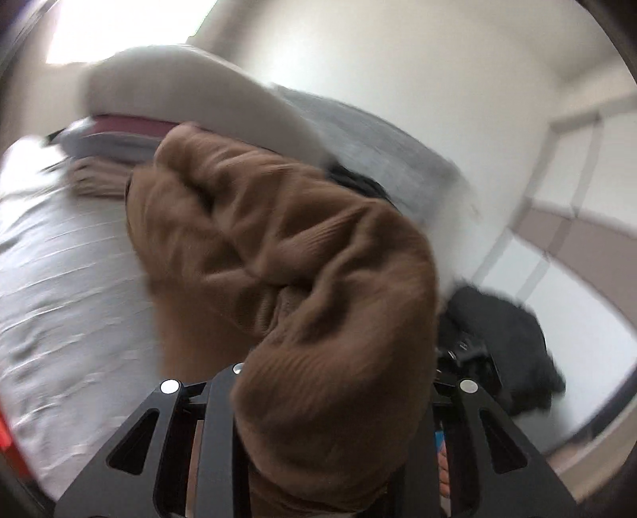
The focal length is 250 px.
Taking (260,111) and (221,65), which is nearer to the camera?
(221,65)

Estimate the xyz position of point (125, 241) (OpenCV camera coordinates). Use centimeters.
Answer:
(-39.8, -4.0, 39.3)

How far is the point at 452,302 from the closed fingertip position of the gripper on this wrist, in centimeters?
52.3

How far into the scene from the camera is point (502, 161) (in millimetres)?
1437

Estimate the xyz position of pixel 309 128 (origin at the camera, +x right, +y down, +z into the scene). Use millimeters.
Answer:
(-28, -492, 818)

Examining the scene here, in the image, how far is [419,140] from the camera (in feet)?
5.49

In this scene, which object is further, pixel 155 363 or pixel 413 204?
pixel 413 204

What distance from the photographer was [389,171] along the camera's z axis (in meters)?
1.73

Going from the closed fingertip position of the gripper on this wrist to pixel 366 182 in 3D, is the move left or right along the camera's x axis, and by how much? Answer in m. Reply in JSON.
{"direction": "right", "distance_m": 0.304}

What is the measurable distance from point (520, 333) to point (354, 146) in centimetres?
176.7

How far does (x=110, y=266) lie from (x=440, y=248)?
2088 millimetres

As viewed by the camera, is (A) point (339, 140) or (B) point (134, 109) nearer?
(B) point (134, 109)

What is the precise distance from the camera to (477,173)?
1.57 m

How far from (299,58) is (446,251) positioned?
2283 mm

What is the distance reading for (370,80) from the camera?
65.09 inches

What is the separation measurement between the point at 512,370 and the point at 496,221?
1795mm

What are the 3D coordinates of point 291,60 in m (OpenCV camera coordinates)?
(-0.255, -1.978, 1.827)

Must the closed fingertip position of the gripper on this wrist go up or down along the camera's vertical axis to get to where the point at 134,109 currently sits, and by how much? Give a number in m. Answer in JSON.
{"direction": "up", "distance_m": 0.444}

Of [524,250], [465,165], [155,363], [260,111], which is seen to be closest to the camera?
[155,363]

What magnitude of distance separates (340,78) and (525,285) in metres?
2.17

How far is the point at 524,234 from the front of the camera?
1331mm

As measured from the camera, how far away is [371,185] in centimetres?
142.9

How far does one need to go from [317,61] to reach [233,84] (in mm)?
1839

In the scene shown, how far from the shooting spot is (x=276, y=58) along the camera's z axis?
6.121 ft

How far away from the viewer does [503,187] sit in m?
1.51

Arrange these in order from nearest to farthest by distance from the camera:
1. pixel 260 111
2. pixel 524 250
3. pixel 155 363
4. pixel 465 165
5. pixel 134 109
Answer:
pixel 155 363 → pixel 134 109 → pixel 260 111 → pixel 524 250 → pixel 465 165

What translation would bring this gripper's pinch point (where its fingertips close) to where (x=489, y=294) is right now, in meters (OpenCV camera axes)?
(0.423, 0.048, 0.360)
